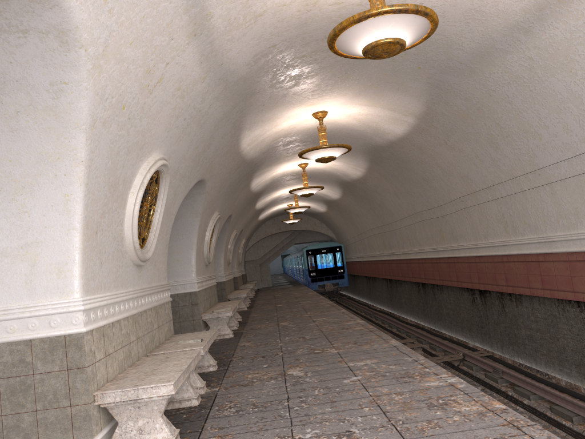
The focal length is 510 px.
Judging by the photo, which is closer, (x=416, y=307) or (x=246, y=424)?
(x=246, y=424)

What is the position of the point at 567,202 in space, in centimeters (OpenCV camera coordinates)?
(372, -23, 685)

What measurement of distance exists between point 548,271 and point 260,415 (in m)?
5.29

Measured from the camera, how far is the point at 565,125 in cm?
621

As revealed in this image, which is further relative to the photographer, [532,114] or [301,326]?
[301,326]

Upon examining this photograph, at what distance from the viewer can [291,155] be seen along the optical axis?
41.9ft

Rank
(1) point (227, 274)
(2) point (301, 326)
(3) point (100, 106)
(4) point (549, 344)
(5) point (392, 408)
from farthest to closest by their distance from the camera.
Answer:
(1) point (227, 274) > (2) point (301, 326) > (4) point (549, 344) > (5) point (392, 408) > (3) point (100, 106)

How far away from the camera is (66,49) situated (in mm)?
3106

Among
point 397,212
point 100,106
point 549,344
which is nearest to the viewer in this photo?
point 100,106

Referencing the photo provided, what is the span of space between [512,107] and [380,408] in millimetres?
4602

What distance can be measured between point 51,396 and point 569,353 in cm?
701

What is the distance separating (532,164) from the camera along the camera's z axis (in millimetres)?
7302

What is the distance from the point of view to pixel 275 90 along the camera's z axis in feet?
24.5

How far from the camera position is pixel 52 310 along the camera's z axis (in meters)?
3.80

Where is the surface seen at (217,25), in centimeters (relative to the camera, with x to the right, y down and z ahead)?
(-69, -178, 465)

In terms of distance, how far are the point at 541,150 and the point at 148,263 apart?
5398 millimetres

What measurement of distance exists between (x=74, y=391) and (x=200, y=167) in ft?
14.7

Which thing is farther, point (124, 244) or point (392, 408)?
point (124, 244)

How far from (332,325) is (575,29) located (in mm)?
6484

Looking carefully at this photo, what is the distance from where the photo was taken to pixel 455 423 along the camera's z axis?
368cm

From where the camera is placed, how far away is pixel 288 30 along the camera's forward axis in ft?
18.7

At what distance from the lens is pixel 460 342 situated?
38.7 feet

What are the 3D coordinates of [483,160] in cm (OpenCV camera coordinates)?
(320, -99, 851)
